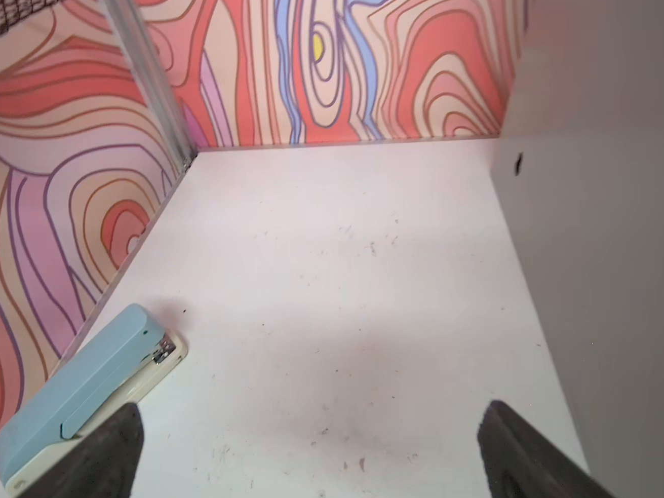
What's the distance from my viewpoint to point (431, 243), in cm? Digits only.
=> 39.3
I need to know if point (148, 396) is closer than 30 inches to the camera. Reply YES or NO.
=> YES
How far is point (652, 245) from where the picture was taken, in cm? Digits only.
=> 19.1
